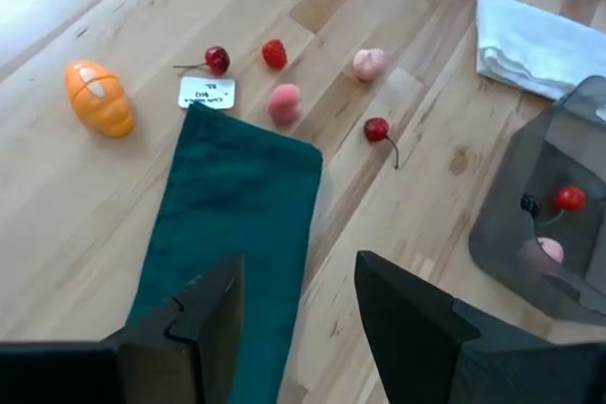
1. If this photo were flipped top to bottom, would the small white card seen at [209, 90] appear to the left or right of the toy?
Right
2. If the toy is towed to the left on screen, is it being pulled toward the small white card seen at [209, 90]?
No
